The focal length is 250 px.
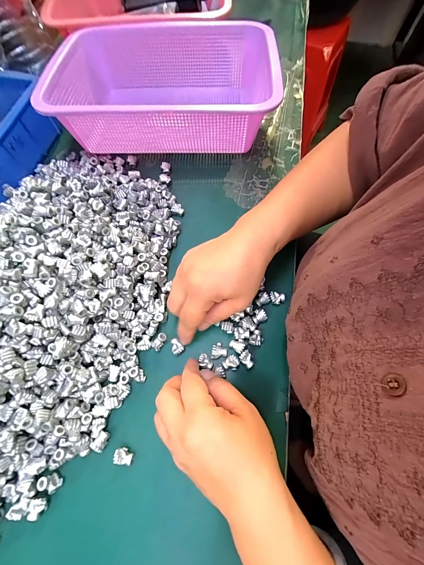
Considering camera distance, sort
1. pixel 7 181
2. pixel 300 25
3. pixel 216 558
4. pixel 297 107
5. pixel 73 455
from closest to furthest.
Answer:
pixel 216 558, pixel 73 455, pixel 7 181, pixel 297 107, pixel 300 25

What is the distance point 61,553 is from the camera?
0.704 ft

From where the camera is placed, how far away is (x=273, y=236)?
0.23 m

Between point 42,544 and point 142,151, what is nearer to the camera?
point 42,544

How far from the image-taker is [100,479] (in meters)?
0.23

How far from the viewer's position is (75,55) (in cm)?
36.2

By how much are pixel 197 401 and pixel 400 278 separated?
0.17m

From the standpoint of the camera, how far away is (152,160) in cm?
37.7

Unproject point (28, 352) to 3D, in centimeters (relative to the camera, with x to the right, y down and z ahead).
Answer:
(-17.1, 6.5, 23.1)

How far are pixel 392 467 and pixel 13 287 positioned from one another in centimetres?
31.3

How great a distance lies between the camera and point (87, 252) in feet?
0.85

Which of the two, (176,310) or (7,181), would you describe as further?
(7,181)

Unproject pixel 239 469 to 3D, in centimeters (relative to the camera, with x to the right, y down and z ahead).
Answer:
(1.9, 12.9, 17.1)

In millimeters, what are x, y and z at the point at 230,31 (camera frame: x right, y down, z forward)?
(27, -374, 370)

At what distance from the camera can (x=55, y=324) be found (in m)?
0.24

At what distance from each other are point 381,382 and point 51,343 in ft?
0.91

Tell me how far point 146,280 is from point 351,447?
228mm

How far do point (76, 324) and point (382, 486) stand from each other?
26.0 centimetres

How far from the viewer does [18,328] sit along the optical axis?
216 millimetres

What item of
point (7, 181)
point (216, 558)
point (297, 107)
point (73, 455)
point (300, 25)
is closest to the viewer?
point (216, 558)

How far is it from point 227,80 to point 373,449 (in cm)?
51.5

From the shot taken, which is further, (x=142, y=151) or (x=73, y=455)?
(x=142, y=151)

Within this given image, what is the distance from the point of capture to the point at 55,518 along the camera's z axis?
222mm
